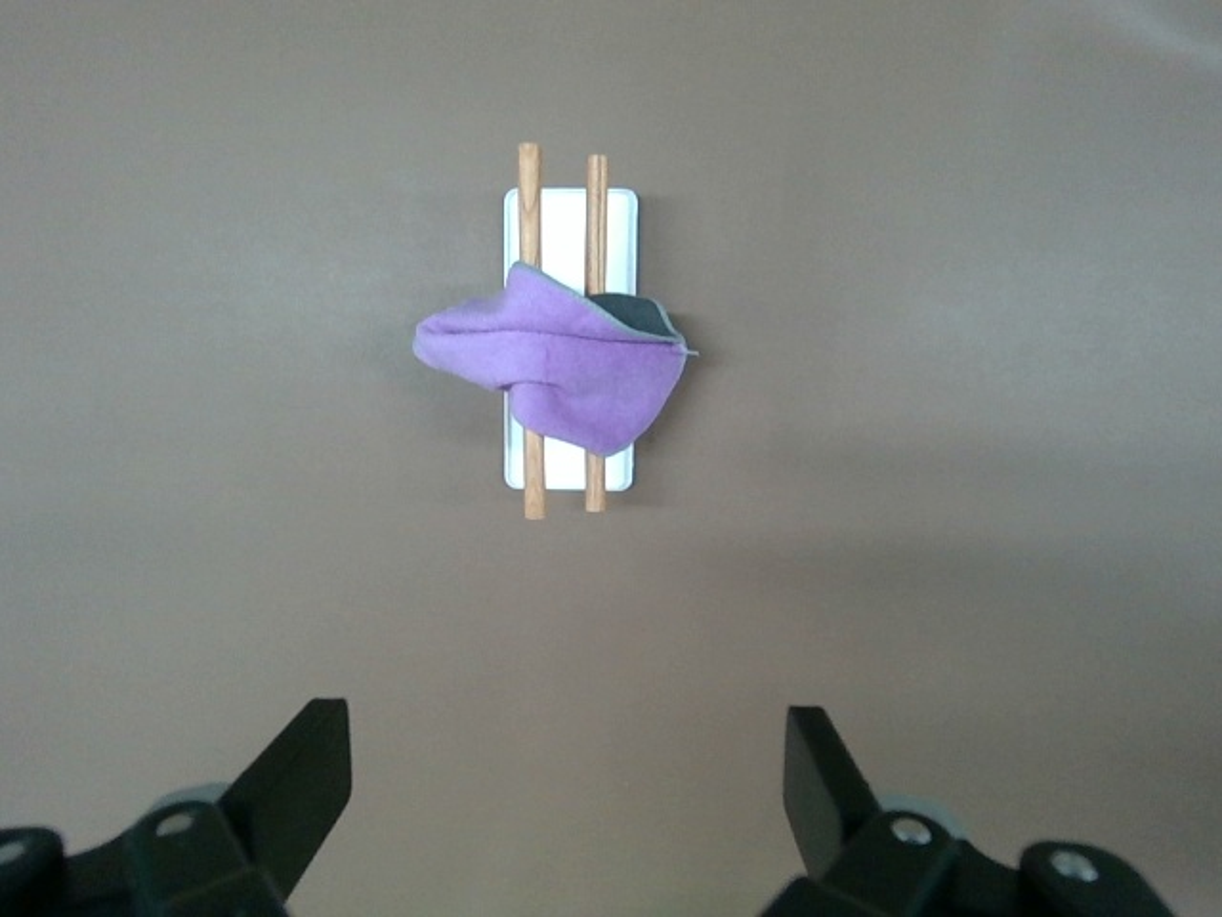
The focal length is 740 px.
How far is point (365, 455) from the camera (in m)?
0.62
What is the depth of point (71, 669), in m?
0.66
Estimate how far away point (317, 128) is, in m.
0.59
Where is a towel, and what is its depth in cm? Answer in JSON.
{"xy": [587, 367], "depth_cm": 48.8}
